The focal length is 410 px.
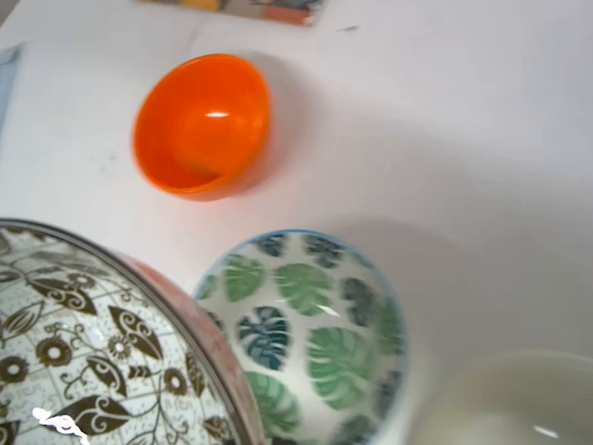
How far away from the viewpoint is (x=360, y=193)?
31.0cm

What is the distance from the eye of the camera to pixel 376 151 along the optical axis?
31.9cm

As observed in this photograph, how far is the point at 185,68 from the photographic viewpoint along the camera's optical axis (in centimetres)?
31.7

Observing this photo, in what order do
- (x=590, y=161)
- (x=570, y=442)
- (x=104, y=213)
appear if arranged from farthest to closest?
(x=104, y=213) → (x=590, y=161) → (x=570, y=442)

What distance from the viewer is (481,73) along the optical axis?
32.3 centimetres

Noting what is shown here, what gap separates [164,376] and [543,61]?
12.80 inches

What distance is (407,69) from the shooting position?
0.338 meters

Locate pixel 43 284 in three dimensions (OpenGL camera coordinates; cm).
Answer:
(-7.9, -1.8, -12.1)

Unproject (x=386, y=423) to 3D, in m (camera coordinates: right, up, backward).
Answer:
(0.039, -0.084, -0.189)

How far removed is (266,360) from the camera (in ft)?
0.847

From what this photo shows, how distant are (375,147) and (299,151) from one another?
58 millimetres

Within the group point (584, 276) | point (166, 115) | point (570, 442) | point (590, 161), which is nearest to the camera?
point (570, 442)

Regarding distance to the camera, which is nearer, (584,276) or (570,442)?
(570,442)

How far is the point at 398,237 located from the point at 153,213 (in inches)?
7.88

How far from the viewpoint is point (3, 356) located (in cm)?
12.5

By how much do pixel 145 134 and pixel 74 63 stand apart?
207 millimetres

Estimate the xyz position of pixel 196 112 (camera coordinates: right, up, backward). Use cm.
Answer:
(-8.5, 8.6, -34.0)

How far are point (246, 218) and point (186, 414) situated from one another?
205 mm

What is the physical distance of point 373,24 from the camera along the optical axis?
36.2cm

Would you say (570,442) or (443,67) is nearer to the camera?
(570,442)

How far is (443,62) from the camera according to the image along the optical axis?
33.4cm

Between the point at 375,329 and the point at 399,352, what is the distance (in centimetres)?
2.9

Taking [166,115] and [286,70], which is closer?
[166,115]
